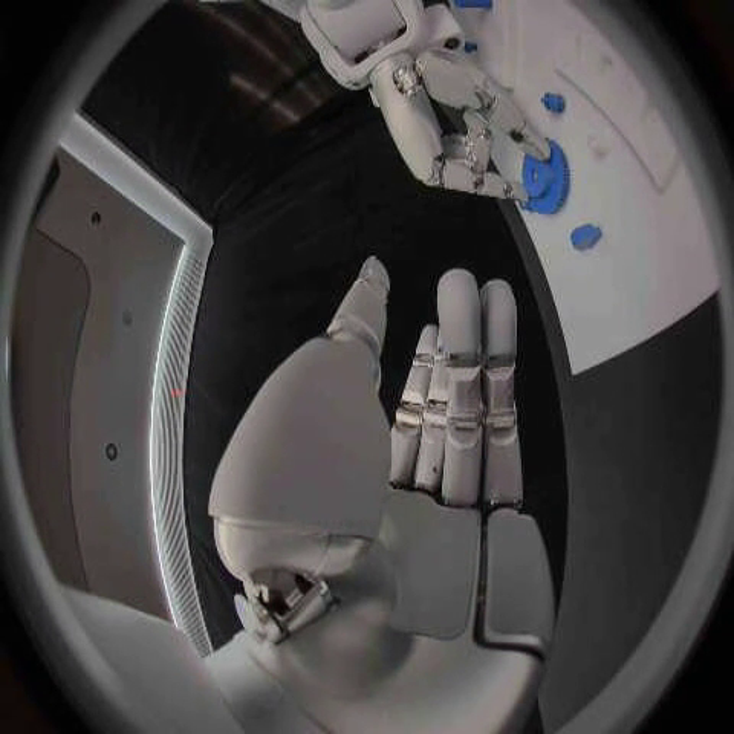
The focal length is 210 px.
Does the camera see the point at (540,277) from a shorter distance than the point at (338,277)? yep
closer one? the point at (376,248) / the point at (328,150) the point at (376,248)
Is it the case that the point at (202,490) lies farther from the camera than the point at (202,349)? nope
